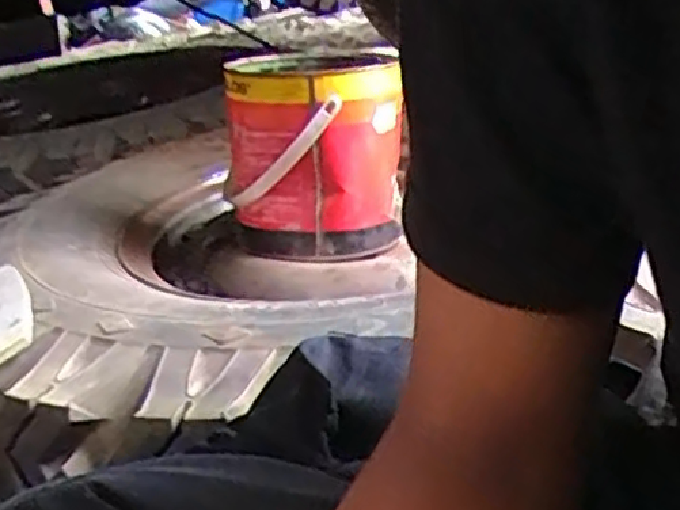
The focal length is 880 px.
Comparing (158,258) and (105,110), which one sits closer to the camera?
(158,258)

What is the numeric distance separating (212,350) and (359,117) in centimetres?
25.6

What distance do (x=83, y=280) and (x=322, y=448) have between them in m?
0.330

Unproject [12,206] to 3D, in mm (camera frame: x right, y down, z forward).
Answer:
(-304, -45, 839)

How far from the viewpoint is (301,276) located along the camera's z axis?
0.727m

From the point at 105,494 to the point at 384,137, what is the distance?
0.438m

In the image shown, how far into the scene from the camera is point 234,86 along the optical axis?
2.334 feet

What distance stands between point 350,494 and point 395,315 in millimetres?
223

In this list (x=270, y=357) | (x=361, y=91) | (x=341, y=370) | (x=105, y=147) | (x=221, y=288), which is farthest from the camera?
(x=105, y=147)

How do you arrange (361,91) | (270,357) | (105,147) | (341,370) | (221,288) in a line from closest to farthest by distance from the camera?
(341,370), (270,357), (361,91), (221,288), (105,147)

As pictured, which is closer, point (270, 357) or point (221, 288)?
point (270, 357)

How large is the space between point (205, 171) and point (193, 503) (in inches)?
24.33

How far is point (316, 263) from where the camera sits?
28.09 inches

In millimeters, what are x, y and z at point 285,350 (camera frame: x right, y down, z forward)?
(-32, 57, 527)

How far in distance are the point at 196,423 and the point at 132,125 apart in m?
0.689

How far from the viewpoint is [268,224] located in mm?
746

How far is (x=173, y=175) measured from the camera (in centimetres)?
95.6

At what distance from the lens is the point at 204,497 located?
0.374m

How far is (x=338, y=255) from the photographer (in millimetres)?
729

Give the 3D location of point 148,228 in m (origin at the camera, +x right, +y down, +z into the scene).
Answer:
(-0.185, -0.026, 0.868)

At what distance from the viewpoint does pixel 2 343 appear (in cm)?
56.8

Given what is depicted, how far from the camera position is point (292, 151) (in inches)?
27.31

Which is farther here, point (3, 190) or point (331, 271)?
point (3, 190)
